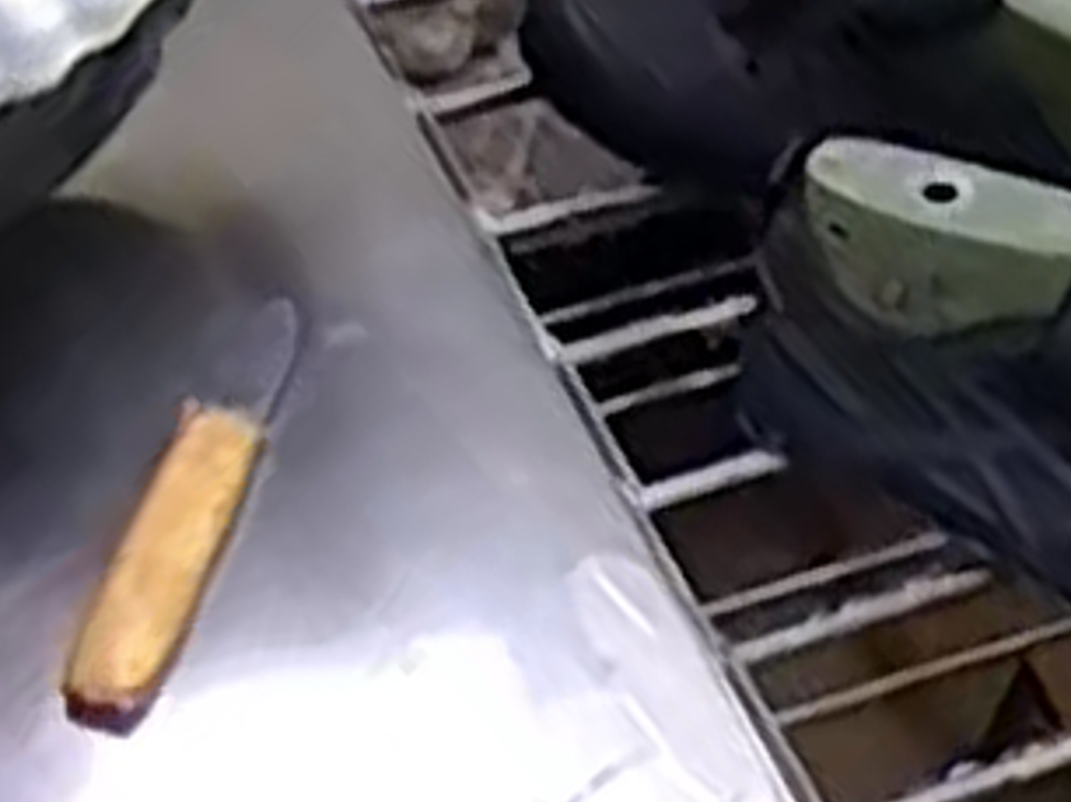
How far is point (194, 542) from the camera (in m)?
0.712
